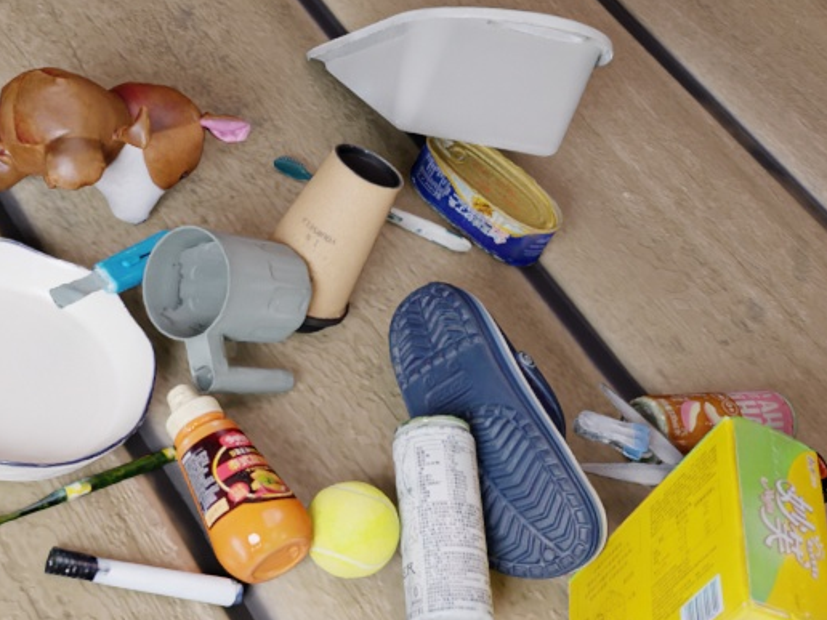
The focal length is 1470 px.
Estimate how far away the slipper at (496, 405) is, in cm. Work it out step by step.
Edges: (417, 287), (571, 574)
Real size across the view ~ 24.2 cm
Size in pixels = sqrt((571 - 417)**2 + (574 - 287)**2) = 326 px
Distance from the camera = focal length * real size / size in pixels = 1470 * 24.2 / 326 = 109.1 cm
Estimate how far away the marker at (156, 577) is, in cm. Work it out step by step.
Edges: (45, 559), (242, 596)
Real size across the view ~ 12.9 cm
Size in pixels = sqrt((242 - 45)**2 + (596 - 559)**2) = 200 px
Distance from the camera = focal length * real size / size in pixels = 1470 * 12.9 / 200 = 94.8 cm
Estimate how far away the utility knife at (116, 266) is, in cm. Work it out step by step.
Edges: (49, 294), (165, 235)
Real size across the view ~ 9.6 cm
Size in pixels = sqrt((165 - 49)**2 + (294 - 235)**2) = 130 px
Distance from the camera = focal length * real size / size in pixels = 1470 * 9.6 / 130 = 108.6 cm
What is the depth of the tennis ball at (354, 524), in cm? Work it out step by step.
Edges: (354, 481), (354, 578)
Real size across the view ~ 6.7 cm
Size in pixels = 578 - 481 = 97 px
Distance from the camera = focal length * real size / size in pixels = 1470 * 6.7 / 97 = 101.5 cm
